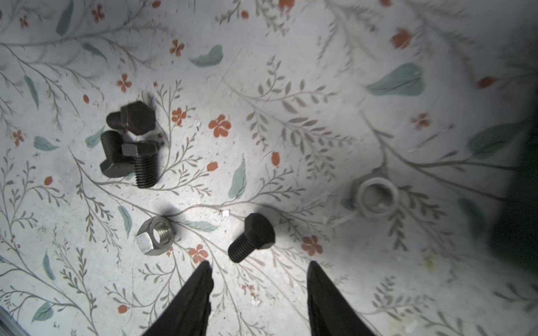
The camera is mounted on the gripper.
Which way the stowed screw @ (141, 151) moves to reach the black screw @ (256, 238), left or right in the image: right.
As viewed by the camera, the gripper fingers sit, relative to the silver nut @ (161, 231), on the right.
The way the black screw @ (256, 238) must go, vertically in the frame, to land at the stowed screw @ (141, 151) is up.
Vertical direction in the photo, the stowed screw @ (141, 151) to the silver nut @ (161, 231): down.
